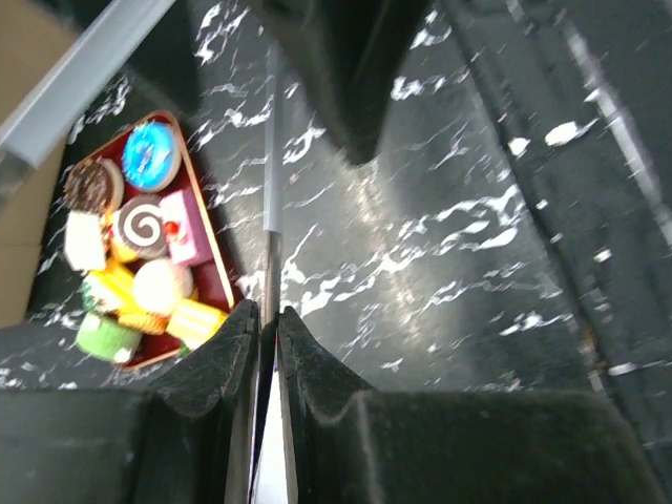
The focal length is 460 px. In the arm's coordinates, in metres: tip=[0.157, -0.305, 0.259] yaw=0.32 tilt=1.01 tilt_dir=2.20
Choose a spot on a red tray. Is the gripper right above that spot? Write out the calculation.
Red tray: at (217, 294)
Where the gripper would land: (401, 295)
Error right in the image ≈ -0.174 m
Error up in the image ≈ -0.001 m
Image right, in the arm's axes = (cos(yaw), sin(yaw)) = (cos(0.32), sin(0.32)) = (0.949, 0.315)
Image up, in the arm's axes = (-sin(yaw), cos(yaw)) = (-0.315, 0.949)
Move = error right × image right + error up × image up = -0.174 × (0.949, 0.315) + (-0.001) × (-0.315, 0.949) = (-0.165, -0.056) m
New position = tip + move = (0.157, -0.305) + (-0.165, -0.056) = (-0.008, -0.361) m
Distance to move = √((-0.165)² + (-0.056)²) = 0.174 m
Lined up (within 0.02 m)? 0.174 ≥ 0.02, so no
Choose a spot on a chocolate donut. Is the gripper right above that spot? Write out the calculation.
Chocolate donut: at (138, 226)
Where the gripper would land: (401, 295)
Error right in the image ≈ -0.242 m
Error up in the image ≈ 0.064 m
Image right, in the arm's axes = (cos(yaw), sin(yaw)) = (cos(0.32), sin(0.32)) = (0.949, 0.315)
Image up, in the arm's axes = (-sin(yaw), cos(yaw)) = (-0.315, 0.949)
Move = error right × image right + error up × image up = -0.242 × (0.949, 0.315) + 0.064 × (-0.315, 0.949) = (-0.250, -0.015) m
New position = tip + move = (0.157, -0.305) + (-0.250, -0.015) = (-0.093, -0.320) m
Distance to move = √((-0.250)² + (-0.015)²) = 0.250 m
Lined up (within 0.02 m)? 0.250 ≥ 0.02, so no
